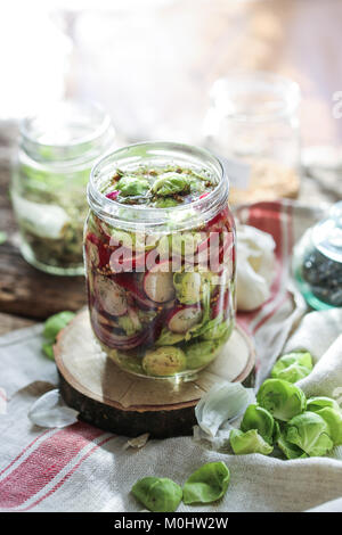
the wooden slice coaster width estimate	106 millimeters
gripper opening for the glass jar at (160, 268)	81 millimeters
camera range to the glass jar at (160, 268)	586 millimeters
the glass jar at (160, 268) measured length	130 millimeters
